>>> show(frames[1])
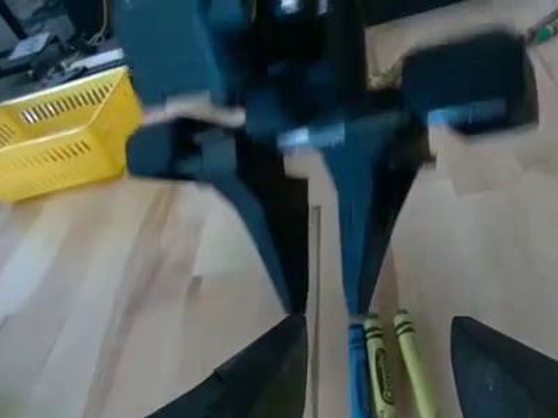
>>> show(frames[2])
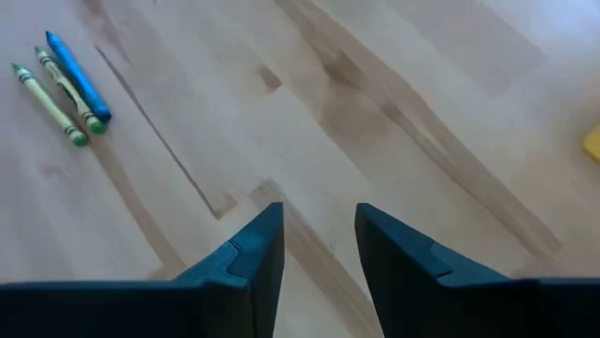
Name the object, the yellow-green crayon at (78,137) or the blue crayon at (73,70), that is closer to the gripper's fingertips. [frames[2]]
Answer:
yellow-green crayon
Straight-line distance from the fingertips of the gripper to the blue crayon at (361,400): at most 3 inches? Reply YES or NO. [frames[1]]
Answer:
NO
